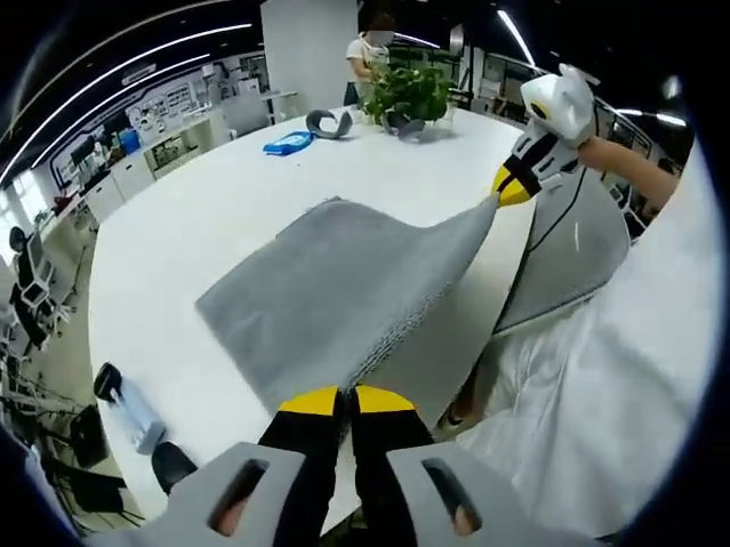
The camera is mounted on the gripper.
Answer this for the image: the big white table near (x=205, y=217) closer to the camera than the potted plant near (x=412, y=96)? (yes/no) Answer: Yes
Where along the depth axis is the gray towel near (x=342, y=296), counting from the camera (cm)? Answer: It's 32.5 cm away.
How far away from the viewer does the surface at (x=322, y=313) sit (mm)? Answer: Its depth is about 307 mm.
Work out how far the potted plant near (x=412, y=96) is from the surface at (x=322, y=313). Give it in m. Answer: ~0.850 m
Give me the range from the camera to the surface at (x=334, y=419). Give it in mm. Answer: Close to 78 mm.
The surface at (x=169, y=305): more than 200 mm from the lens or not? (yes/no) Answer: Yes
